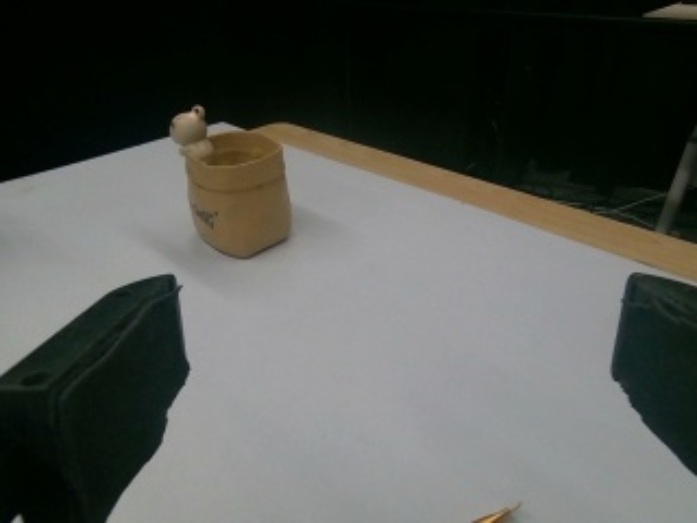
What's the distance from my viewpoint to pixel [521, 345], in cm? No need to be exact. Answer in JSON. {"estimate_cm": 28}
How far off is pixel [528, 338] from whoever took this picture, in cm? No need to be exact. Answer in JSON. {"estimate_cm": 29}
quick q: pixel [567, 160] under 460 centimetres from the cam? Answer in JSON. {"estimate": true}
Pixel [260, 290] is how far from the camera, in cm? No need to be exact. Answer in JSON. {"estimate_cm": 34}
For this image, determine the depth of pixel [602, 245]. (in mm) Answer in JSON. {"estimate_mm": 409}
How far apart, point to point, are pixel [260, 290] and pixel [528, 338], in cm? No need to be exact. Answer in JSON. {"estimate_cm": 18}
